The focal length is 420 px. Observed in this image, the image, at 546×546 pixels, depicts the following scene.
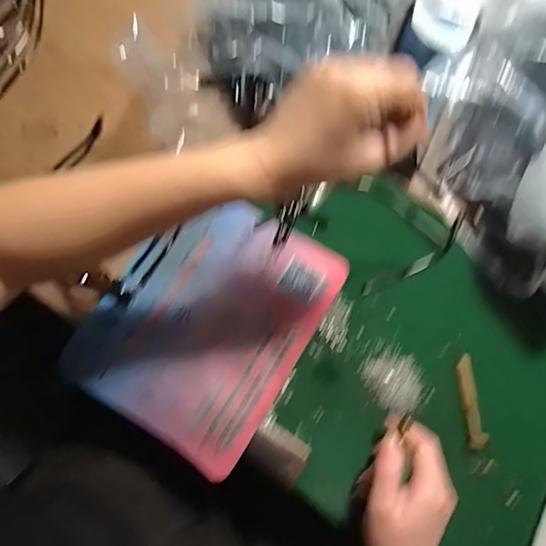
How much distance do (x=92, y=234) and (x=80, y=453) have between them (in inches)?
11.90

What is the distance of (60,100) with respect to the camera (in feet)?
1.58

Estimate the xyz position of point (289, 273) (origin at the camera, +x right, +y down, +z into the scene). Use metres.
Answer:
(0.017, 0.001, 0.422)

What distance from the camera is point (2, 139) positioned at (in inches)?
19.09

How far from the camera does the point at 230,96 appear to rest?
473mm

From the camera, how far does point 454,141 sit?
0.44 metres

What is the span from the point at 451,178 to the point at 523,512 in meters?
0.33

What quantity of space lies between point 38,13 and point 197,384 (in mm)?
468

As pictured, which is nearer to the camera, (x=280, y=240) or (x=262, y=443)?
(x=262, y=443)

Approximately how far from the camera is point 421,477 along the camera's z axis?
32.3 centimetres

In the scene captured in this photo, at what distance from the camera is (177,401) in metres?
0.39

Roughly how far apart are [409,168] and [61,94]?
1.331ft

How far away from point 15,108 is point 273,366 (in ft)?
1.36

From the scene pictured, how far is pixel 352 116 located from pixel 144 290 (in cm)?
27.1

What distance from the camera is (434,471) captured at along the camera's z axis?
1.064 ft

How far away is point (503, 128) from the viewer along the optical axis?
0.43m

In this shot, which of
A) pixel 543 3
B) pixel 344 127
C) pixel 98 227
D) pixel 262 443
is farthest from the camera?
pixel 543 3

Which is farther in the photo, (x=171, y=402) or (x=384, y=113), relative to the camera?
(x=171, y=402)

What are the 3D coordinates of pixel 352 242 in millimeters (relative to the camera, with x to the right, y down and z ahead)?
(83, -32, 437)

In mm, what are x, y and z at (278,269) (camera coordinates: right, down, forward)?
(6, -4, 424)

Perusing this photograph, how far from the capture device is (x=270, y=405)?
385mm

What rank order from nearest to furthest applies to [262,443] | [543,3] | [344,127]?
1. [344,127]
2. [262,443]
3. [543,3]

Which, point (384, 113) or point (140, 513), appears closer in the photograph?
point (384, 113)
